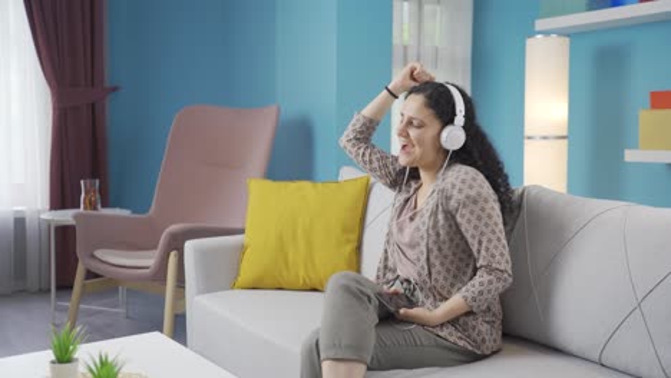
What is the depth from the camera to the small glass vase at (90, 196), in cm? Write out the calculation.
Opposite edges: (90, 178), (90, 211)
Actual span across the view ≈ 15.7 cm
Apparent span = 211 − 178 = 33 px
Focal length ≈ 770 px
Distance from the camera = focal length × actual span ÷ apparent span = 770 × 15.7 ÷ 33 = 366.3 cm
